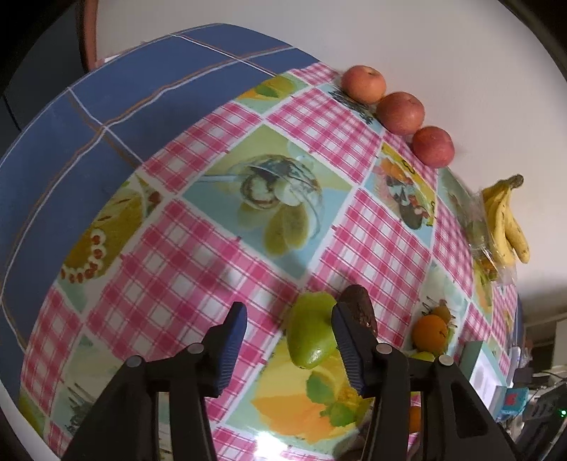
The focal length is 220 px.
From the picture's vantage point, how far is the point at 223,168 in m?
0.17

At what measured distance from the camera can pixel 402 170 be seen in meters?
0.25

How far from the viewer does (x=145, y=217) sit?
138 mm

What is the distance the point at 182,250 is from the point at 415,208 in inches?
10.15

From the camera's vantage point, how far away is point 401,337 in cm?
18.3

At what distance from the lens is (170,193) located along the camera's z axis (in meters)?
0.15

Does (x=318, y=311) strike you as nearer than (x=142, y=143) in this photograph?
Yes

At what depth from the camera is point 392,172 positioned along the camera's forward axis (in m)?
0.24

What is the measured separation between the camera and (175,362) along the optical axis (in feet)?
0.20

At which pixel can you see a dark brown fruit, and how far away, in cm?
(358,308), 14.9 cm

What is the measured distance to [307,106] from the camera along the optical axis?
0.737 feet

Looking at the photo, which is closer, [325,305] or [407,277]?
[325,305]

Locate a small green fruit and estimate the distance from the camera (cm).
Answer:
[312, 329], 12.0 cm

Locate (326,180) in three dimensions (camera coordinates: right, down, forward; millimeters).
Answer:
(38, -67, 200)

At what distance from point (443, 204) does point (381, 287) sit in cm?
21.4

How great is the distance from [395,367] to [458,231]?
32.5 centimetres

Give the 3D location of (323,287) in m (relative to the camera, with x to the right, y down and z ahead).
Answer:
(0.029, 0.030, 0.170)

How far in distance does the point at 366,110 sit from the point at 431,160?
0.13 meters

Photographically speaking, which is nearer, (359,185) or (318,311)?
(318,311)
